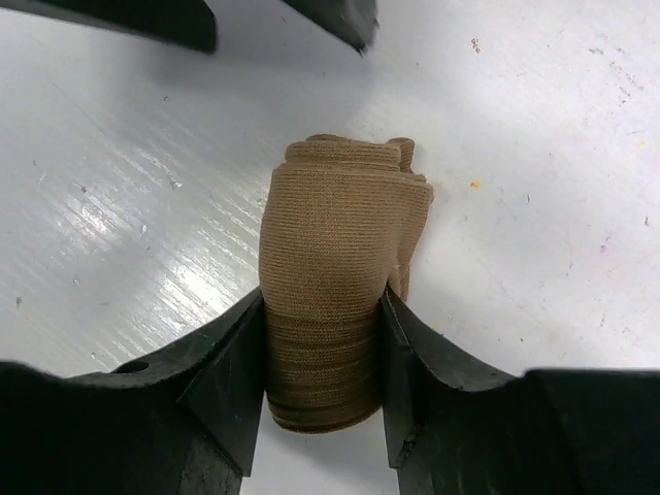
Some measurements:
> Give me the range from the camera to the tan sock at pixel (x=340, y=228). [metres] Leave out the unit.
0.116
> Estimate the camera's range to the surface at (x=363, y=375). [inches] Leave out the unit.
4.9
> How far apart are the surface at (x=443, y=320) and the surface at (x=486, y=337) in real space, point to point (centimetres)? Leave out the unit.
1.8
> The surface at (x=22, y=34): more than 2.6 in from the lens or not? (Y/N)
Y.
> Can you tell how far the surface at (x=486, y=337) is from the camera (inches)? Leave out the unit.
6.3
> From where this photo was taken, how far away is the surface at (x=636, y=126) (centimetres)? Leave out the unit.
16.0
